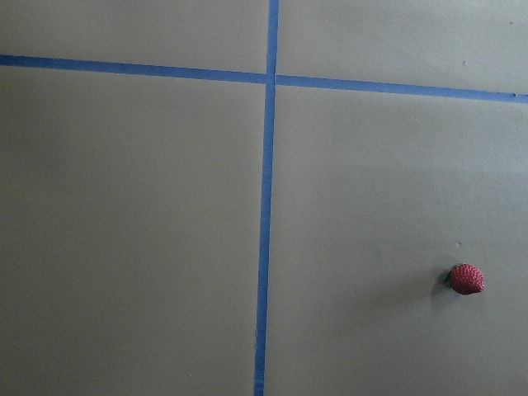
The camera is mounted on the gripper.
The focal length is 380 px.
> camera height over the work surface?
The camera is at 377 mm.
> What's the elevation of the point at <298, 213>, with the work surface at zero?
It's 0 mm up.
